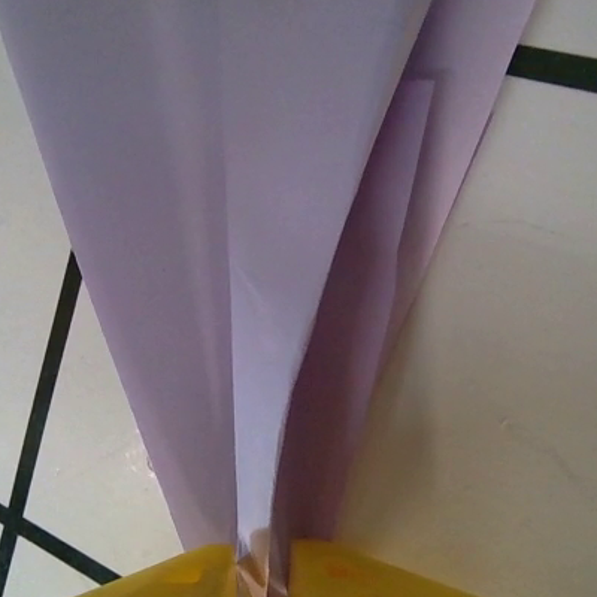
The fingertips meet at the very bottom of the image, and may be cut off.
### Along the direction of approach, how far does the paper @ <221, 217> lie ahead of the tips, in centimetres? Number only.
2.7

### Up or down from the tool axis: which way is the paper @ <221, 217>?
up

